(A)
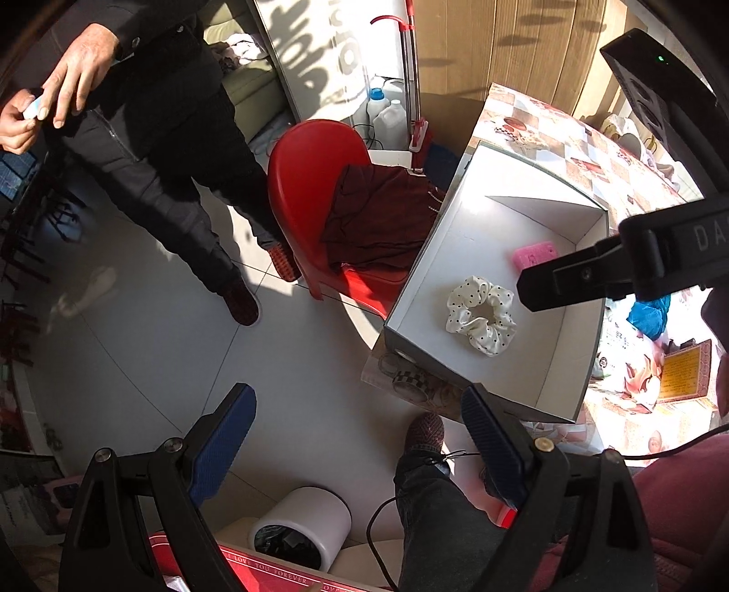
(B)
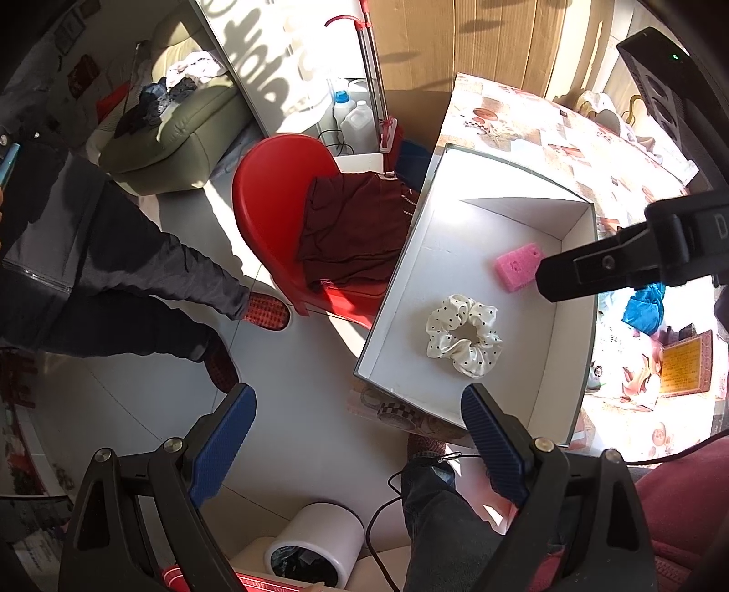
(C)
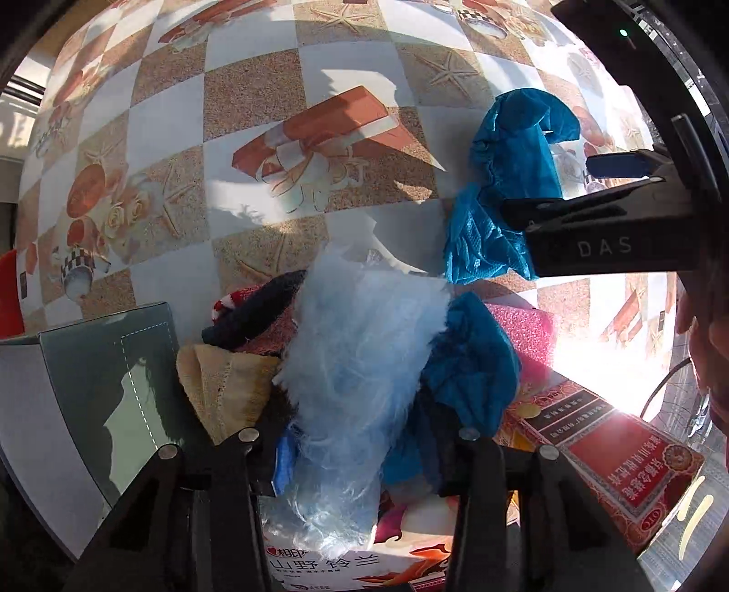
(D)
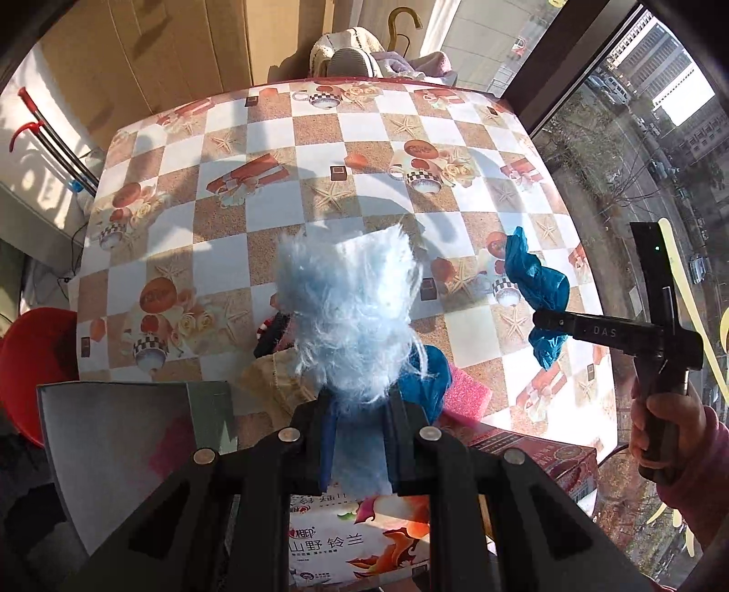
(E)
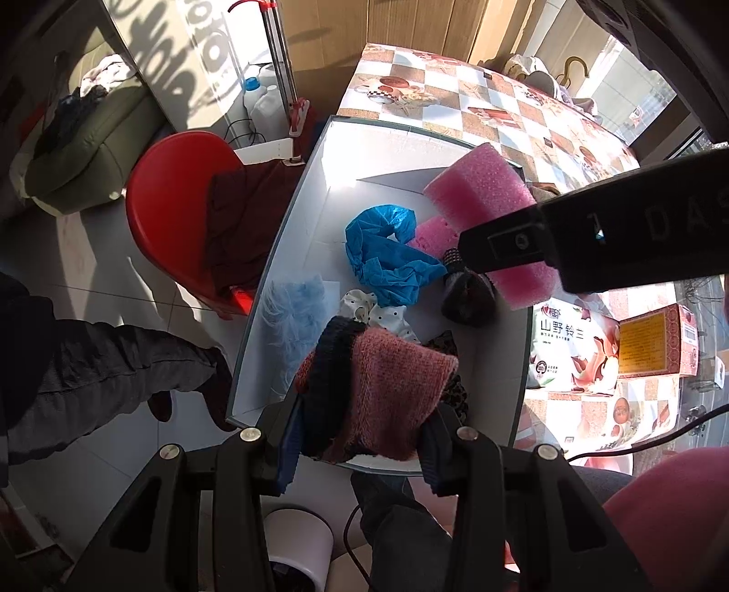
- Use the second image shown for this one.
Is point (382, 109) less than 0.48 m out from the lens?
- no
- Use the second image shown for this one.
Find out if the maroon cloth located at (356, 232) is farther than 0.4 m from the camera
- yes
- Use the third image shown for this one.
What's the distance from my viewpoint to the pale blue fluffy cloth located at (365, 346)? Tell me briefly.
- About 0.087 m from the camera.
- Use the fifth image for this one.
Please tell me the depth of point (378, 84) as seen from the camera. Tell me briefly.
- About 0.367 m.
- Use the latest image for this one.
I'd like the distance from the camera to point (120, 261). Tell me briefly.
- 0.874 m or so.
